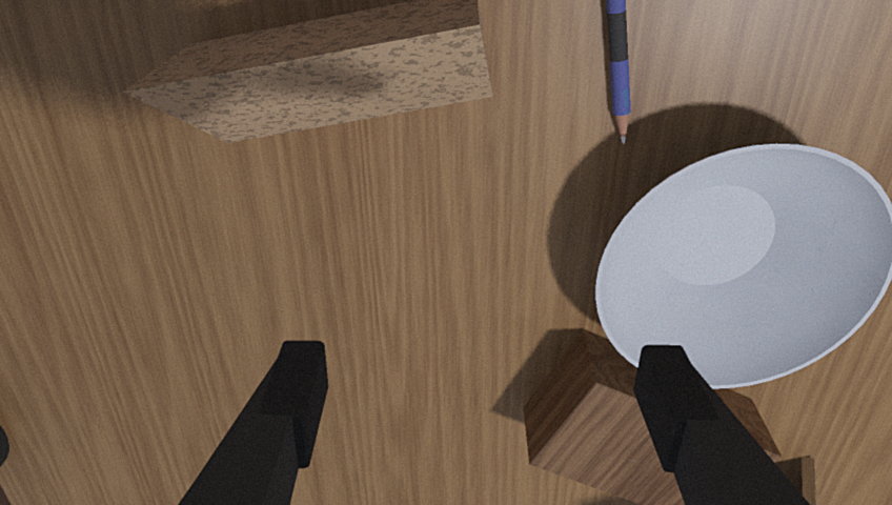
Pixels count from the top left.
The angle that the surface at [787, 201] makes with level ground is 42 degrees.
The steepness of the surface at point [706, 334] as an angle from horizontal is 46 degrees.
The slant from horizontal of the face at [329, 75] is 55 degrees.
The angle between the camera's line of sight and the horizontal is 58 degrees.
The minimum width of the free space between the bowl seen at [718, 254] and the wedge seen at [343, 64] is 9 centimetres.
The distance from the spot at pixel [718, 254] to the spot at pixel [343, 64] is 24 centimetres.
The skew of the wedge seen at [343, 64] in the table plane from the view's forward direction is 77 degrees.
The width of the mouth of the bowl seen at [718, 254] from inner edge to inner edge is 14 centimetres.
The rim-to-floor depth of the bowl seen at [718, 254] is 4 centimetres.
